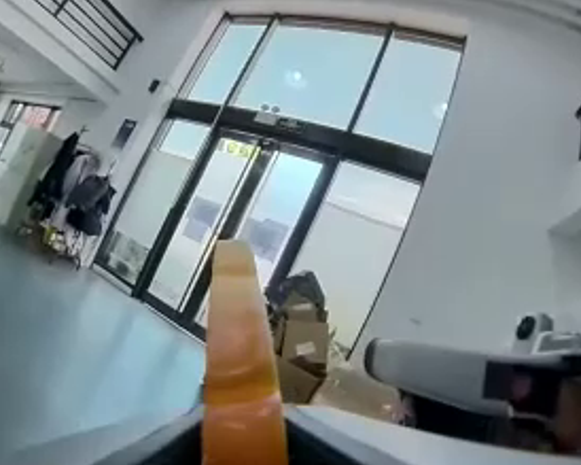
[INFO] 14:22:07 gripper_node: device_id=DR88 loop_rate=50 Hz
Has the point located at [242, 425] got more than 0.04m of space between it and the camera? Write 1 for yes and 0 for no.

1

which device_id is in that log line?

The device_id is DR88.

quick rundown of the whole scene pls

It's a bright indoor space with white walls and a blue-grey floor, seen at a tilt. A tall dark-framed glass entrance fills the middle, with cardboard boxes piled near it and clothes hanging on a stand to the left. An orange finger-like piece sticks up in the foreground.

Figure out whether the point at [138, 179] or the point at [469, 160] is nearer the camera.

the point at [469, 160]

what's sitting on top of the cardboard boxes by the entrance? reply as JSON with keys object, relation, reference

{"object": "dark bag-like bundle", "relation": "on", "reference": "cardboard boxes"}

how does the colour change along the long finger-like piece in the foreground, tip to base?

It fades from a pale cream tip to a deeper orange toward the base.

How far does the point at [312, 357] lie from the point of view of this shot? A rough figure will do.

approximately 2.1m

